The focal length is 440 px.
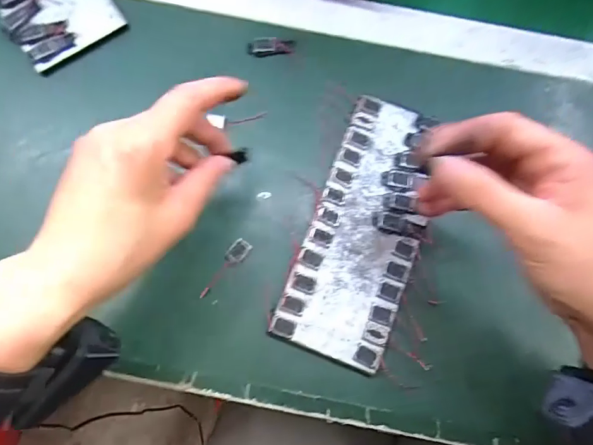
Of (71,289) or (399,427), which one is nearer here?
(71,289)

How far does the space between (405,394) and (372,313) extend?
5.8cm

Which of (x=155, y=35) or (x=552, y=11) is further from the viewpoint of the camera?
(x=552, y=11)

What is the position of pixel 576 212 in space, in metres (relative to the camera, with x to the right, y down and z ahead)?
(0.138, -0.005, 0.218)

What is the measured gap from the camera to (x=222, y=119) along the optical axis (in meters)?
0.353

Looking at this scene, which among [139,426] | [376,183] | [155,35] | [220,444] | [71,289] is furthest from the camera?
[139,426]

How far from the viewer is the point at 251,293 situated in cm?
32.4

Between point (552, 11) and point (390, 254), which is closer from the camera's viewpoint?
point (390, 254)

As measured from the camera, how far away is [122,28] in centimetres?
37.1

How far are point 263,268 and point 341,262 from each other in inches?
2.28

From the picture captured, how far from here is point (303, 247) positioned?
12.86 inches

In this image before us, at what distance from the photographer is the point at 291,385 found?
30.9cm

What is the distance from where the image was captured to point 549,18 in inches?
18.31

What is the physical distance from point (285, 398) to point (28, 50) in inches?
13.20

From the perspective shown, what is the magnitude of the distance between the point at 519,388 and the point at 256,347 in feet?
0.605

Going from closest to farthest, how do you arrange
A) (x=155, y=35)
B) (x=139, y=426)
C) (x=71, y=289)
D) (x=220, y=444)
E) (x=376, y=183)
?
(x=71, y=289)
(x=376, y=183)
(x=155, y=35)
(x=220, y=444)
(x=139, y=426)

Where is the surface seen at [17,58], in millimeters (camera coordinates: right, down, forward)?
(-223, -131, 354)

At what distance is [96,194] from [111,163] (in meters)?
0.017

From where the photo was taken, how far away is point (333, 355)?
0.311 meters

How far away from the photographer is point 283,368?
311mm

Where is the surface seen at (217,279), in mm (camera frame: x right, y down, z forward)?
(-58, 42, 326)

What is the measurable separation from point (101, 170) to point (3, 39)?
23.3cm

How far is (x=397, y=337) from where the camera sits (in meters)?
0.319
